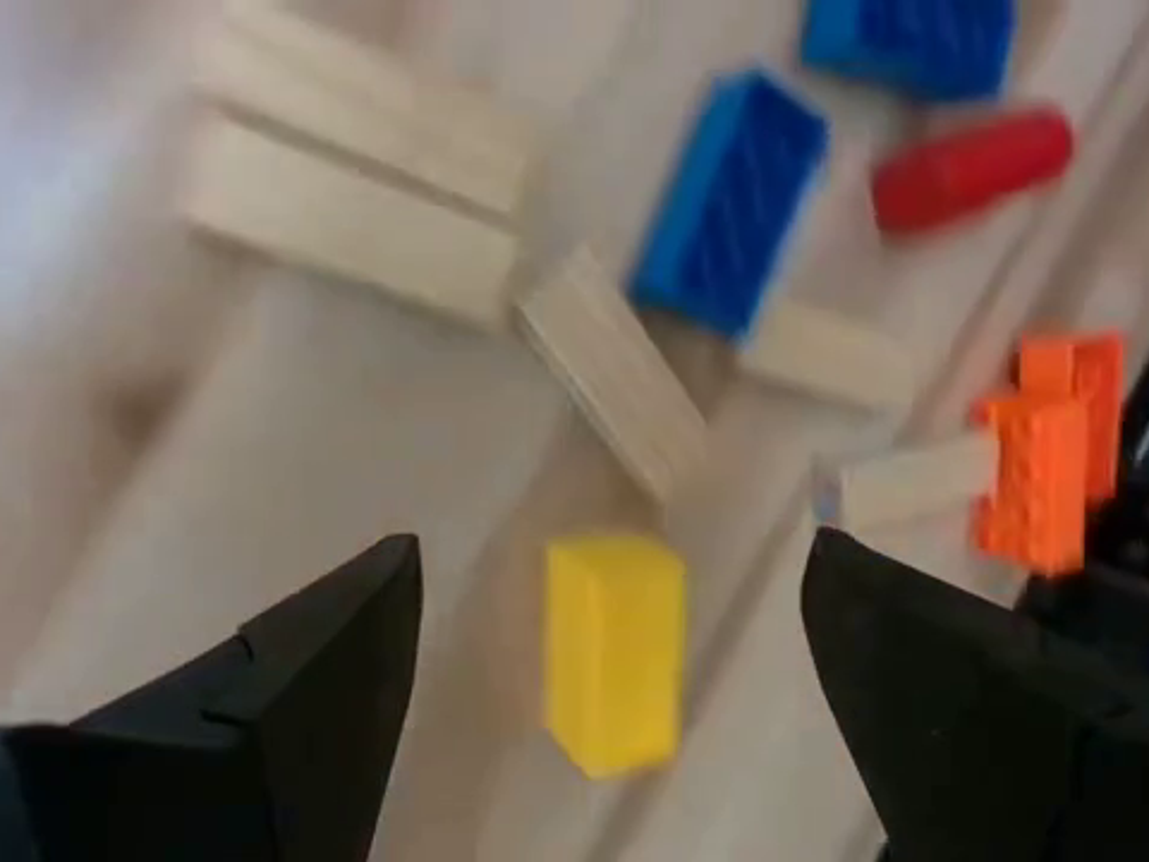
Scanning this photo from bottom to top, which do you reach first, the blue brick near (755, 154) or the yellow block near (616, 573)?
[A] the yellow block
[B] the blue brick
A
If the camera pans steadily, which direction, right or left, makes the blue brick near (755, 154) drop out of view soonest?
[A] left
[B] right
A
